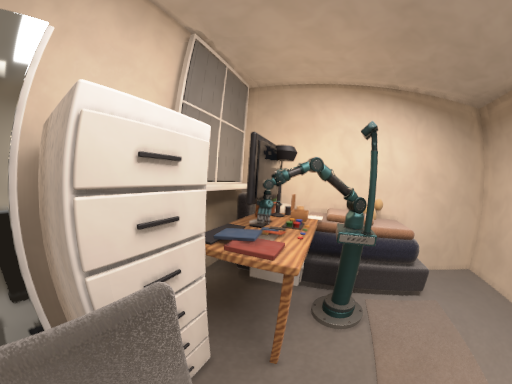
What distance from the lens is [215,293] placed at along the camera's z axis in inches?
67.92

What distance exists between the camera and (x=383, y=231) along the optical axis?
1.730 meters

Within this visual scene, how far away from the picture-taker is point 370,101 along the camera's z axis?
2280 mm

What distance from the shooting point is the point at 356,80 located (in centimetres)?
220.2

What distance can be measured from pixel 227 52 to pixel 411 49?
2062 millimetres

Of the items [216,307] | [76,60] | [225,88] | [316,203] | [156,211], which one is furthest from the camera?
[316,203]

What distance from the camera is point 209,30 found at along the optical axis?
1.487m

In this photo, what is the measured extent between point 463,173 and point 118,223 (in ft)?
12.099

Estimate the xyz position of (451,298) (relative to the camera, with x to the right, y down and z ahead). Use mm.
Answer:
(2192, 1194, 1202)

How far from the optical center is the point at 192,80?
1588 millimetres

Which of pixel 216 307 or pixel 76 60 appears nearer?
pixel 76 60

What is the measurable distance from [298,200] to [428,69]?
2.523m

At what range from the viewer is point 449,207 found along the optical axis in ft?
6.192

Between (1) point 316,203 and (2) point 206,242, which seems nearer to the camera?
(2) point 206,242

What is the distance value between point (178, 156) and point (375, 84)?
2.856m

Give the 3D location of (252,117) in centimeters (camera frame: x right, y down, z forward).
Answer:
(-5.4, -116.0, 294.2)

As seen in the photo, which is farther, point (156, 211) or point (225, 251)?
point (225, 251)

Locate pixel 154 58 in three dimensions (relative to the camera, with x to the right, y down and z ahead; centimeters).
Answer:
(-83.1, -109.3, 121.8)

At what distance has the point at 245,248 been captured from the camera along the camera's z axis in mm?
951

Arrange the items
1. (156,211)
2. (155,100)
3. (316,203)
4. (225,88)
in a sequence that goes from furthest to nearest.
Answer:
(316,203) → (225,88) → (155,100) → (156,211)

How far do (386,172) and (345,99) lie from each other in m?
1.169

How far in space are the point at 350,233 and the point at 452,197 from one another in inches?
90.40

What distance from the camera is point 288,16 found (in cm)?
125.2
